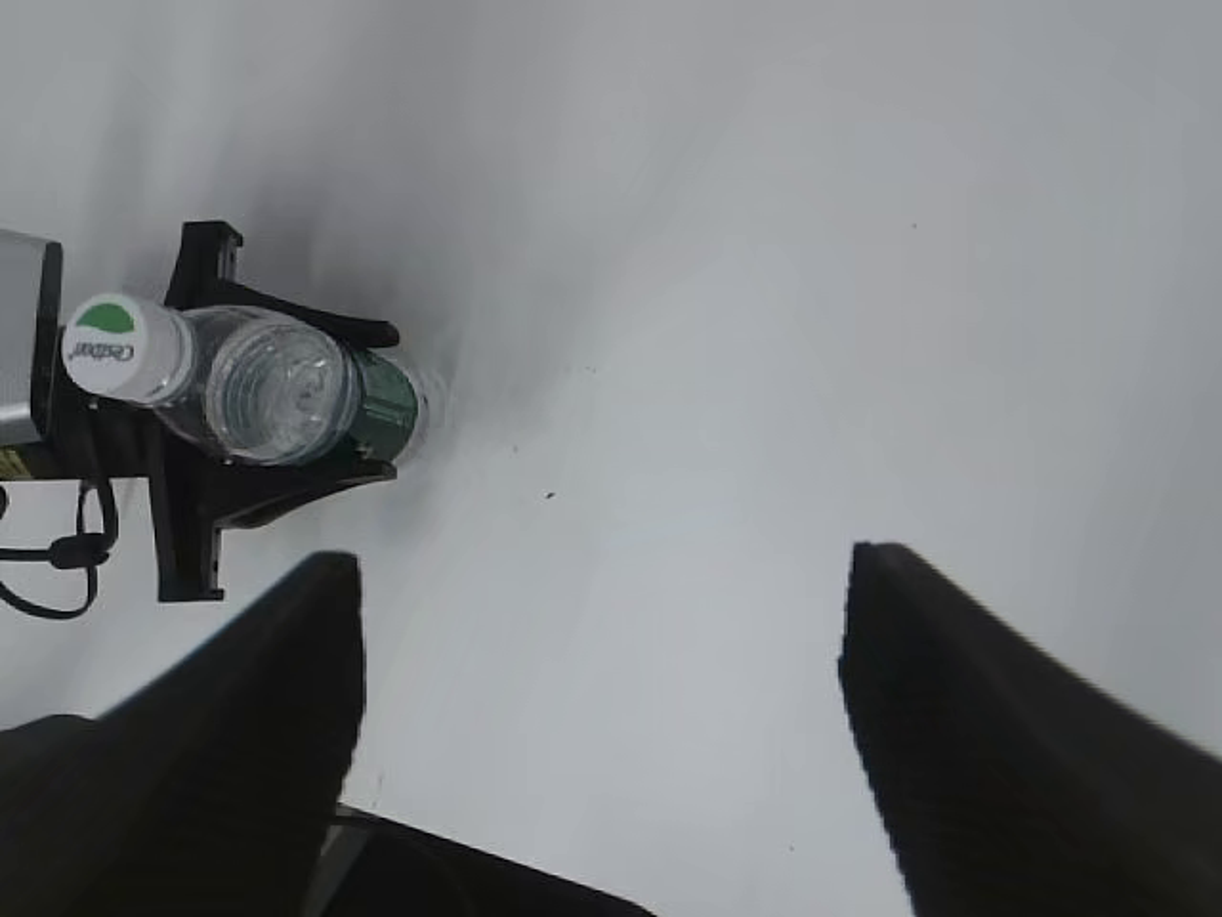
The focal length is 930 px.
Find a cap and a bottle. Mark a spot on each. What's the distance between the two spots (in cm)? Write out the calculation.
Cap: at (128, 348), depth: about 28.1 cm
Bottle: at (243, 381), depth: about 32.5 cm
Difference in the image plane: about 1.8 cm
Depth difference = 32.5 - 28.1 = 4.4 cm
Total distance = sqrt(difference in the image plane^2 + depth difference^2) = sqrt(1.8^2 + 4.4^2) = 4.8 cm
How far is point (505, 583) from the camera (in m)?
0.43
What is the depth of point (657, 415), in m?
0.42
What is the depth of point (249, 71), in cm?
48.3
